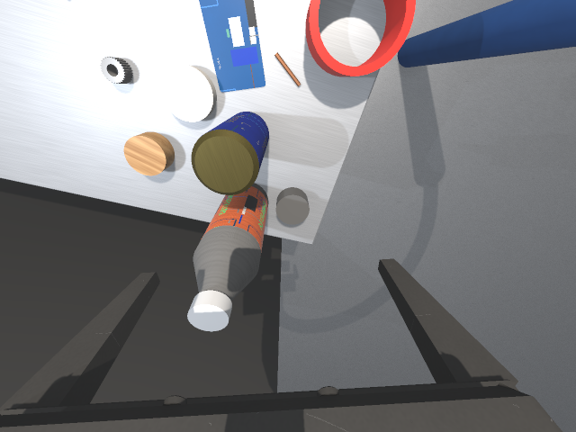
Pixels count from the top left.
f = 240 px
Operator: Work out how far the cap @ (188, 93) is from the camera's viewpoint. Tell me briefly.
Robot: The camera is separated from the cap @ (188, 93) by 0.26 m.
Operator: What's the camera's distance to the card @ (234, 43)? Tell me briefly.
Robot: The depth of the card @ (234, 43) is 0.26 m.
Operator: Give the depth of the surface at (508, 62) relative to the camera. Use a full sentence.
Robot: The camera's distance to the surface at (508, 62) comes out to 0.86 m.
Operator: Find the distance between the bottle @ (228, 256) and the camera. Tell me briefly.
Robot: The bottle @ (228, 256) lies at roughly 0.20 m from the camera.
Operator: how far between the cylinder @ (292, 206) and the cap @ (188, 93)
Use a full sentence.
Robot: Measured in 3D, the distance from the cylinder @ (292, 206) to the cap @ (188, 93) is 0.18 m.
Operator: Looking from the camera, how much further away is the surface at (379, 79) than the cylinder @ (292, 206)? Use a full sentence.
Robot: How much farther the surface at (379, 79) is than the cylinder @ (292, 206) from the camera: 0.57 m.
